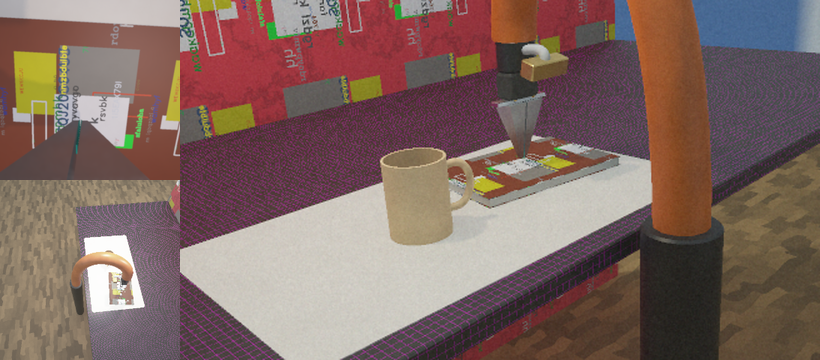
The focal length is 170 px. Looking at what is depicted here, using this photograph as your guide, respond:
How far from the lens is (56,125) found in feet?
0.492

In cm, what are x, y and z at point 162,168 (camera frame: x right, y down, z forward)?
(6.9, 7.5, 16.3)

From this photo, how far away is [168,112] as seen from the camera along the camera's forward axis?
149 millimetres

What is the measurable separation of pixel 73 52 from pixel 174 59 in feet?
0.265

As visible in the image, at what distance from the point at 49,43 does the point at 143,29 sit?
0.074m

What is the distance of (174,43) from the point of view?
5.31 inches

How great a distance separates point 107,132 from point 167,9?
116 mm

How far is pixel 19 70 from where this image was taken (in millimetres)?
138

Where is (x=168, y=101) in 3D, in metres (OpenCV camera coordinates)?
(0.066, 0.010, 0.147)

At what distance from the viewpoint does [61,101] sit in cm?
14.5

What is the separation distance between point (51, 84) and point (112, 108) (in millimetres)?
55

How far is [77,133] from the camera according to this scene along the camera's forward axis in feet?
0.380

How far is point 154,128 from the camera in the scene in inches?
5.99

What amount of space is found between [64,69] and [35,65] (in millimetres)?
23

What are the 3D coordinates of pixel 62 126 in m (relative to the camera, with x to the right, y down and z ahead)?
(-0.025, 0.032, 0.150)

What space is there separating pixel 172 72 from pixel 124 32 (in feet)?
0.169

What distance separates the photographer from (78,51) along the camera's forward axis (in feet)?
0.443

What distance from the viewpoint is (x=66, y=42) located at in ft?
0.436
